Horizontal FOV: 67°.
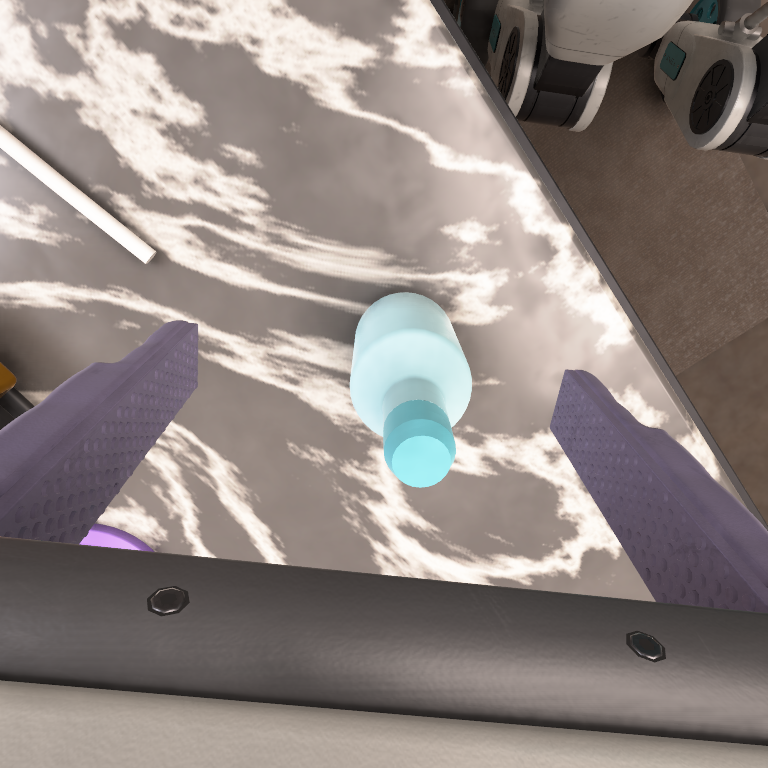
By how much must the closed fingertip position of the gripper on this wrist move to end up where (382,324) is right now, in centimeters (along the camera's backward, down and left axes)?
(-8.3, -2.7, 0.0)

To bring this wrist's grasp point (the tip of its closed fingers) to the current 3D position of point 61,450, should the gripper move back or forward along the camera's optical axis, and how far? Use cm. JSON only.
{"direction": "back", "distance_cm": 9.3}

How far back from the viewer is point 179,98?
31.0 cm

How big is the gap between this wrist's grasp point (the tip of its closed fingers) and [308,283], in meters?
0.158

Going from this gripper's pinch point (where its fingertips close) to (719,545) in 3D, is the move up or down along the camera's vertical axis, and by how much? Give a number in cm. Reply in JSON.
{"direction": "down", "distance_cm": 3.4}

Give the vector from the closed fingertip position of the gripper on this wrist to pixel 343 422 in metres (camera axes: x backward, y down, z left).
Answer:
(-0.175, 0.028, 0.026)

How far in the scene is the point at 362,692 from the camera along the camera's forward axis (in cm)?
6.1

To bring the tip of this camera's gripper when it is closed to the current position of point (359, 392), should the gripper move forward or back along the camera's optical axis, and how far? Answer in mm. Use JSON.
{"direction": "forward", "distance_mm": 68}

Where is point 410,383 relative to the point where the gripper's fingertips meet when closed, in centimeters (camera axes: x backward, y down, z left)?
(-4.4, 0.2, -1.3)

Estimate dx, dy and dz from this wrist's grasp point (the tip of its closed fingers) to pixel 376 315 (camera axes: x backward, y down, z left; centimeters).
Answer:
(-10.6, -3.5, 0.3)

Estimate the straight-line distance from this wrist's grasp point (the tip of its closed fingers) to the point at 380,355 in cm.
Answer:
6.1

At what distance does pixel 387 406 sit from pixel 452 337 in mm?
63

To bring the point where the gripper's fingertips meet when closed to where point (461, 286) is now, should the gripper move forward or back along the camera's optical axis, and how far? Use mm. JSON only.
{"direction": "forward", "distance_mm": 142}

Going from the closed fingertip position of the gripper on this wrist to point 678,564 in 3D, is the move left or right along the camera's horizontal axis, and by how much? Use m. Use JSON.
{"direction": "right", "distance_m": 0.065}

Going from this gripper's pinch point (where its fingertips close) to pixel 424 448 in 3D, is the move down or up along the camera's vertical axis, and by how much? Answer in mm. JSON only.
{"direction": "down", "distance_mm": 26}

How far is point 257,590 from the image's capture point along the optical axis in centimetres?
7.2

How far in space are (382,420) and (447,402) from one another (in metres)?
0.031

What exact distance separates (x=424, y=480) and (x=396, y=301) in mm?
133

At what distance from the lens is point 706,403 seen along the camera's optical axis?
4.424ft

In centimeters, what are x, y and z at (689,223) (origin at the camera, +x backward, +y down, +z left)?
(-118.4, -32.7, -62.2)
